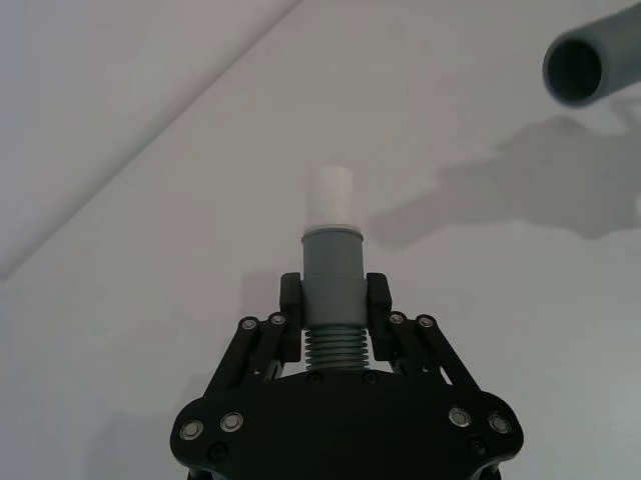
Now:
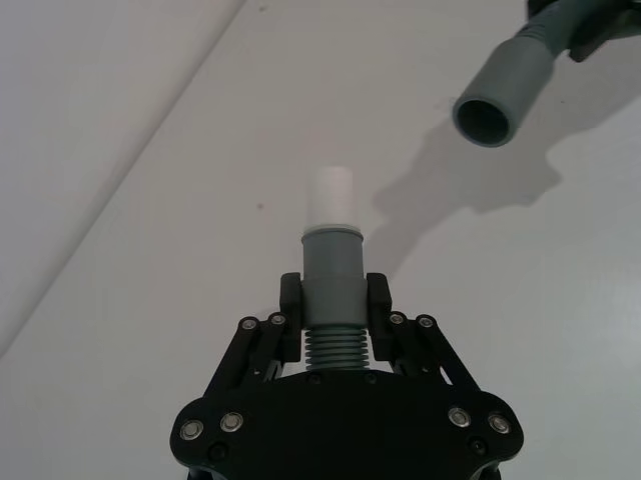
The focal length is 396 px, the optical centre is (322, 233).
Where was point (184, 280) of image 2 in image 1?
[223, 235]
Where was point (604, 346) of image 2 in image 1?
out of view
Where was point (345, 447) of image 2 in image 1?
on the gripper
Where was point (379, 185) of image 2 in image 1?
[459, 187]
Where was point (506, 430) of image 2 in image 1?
on the gripper
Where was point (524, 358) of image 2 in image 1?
[590, 433]
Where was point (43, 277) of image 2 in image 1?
[83, 195]
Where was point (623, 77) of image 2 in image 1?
out of view
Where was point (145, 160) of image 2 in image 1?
[210, 98]
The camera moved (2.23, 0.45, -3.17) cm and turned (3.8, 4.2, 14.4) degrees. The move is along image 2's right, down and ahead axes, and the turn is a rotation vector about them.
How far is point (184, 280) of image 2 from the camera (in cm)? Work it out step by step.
In image 1: (223, 235)
Lens distortion: small
With the camera's turn undone = (223, 235) rotated by (-3.8, -4.2, -14.4) degrees = (198, 290)
Disparity in x = 198 − 184 = 14 px
Pixels from centre = 198 − 322 = -124 px
Depth = (focal length × move right − pixels from centre × move ahead) ÷ disparity = (396 × 2.23 − (-124) × (-3.17)) ÷ 14 = (883.08 − 393.08) ÷ 14 = 490 ÷ 14 = 35.0 cm
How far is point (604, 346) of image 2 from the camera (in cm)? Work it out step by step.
In image 1: out of view, so can't triangulate
Depth ≈ 22.0 cm
